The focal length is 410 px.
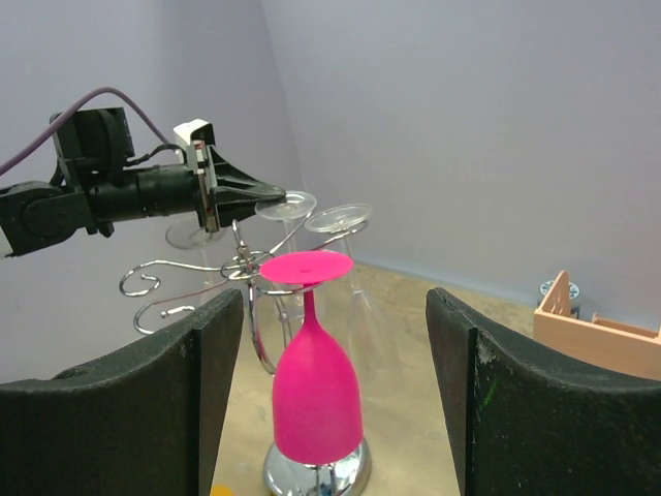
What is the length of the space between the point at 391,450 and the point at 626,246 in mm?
474

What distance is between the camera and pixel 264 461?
0.556 meters

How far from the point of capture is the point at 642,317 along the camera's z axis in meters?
0.657

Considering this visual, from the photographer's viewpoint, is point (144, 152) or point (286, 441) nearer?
point (286, 441)

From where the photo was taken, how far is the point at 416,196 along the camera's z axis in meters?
0.849

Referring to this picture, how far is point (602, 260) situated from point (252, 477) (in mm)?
635

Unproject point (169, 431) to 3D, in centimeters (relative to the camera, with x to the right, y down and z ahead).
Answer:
(-3.6, 3.8, 8.5)

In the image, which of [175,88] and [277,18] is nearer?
[175,88]

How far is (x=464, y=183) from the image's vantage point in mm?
762

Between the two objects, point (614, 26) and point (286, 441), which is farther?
point (614, 26)

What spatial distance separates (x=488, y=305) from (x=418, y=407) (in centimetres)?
28.7

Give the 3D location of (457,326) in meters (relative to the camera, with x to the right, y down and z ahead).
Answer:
(0.033, 0.020, 0.111)

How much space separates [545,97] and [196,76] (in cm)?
64.4

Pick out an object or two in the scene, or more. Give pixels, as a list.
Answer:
- pink glass [310, 382]

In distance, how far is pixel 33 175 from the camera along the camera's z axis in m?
0.650

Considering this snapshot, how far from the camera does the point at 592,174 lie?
0.610 metres

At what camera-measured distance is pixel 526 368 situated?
76mm

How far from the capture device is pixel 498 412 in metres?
0.083
